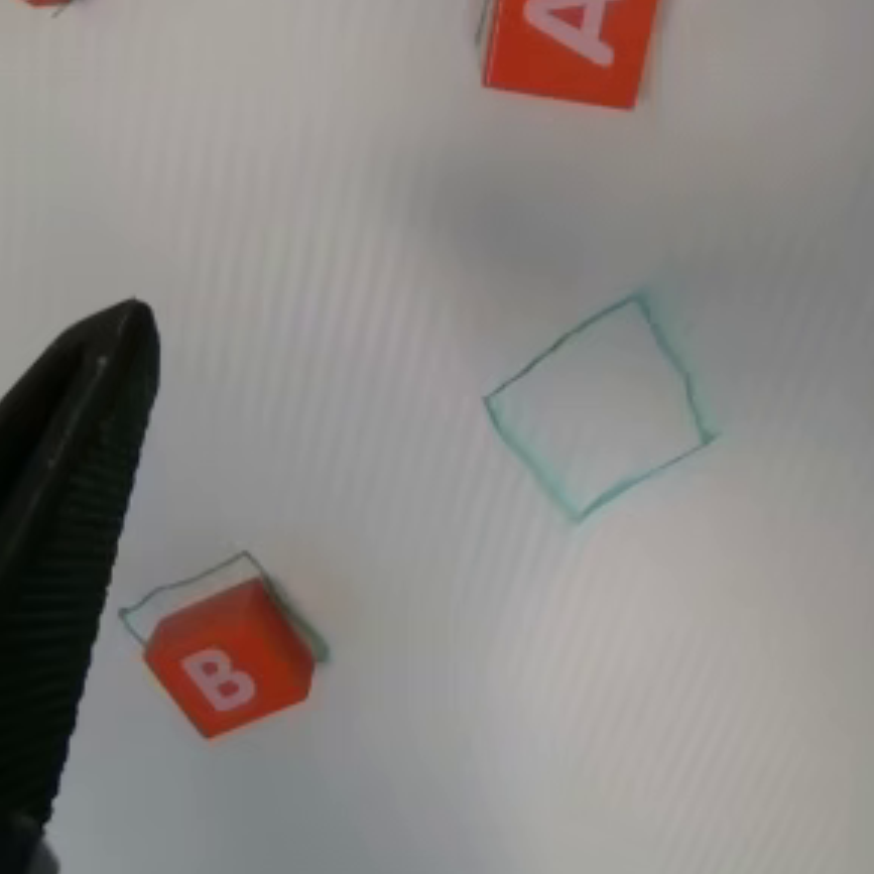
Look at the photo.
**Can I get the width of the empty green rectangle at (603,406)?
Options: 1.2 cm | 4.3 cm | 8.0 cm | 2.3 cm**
4.3 cm

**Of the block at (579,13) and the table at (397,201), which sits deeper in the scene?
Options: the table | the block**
the table

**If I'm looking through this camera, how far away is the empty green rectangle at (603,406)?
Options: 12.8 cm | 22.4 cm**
22.4 cm

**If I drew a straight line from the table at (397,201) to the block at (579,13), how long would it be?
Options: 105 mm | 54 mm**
54 mm

